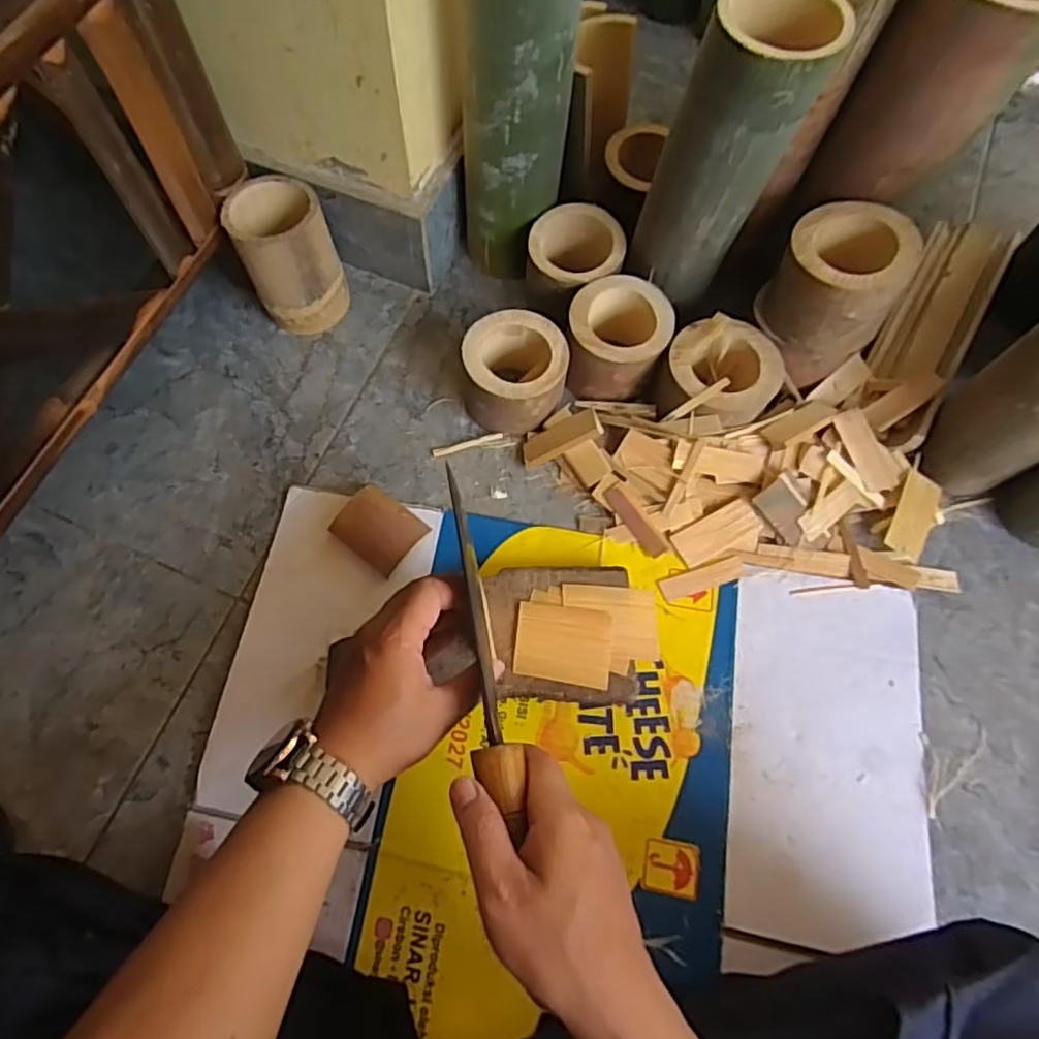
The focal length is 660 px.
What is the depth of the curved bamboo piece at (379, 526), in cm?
57.0
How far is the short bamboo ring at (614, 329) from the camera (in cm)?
60.1
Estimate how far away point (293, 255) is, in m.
0.60
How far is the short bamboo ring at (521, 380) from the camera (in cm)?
60.2
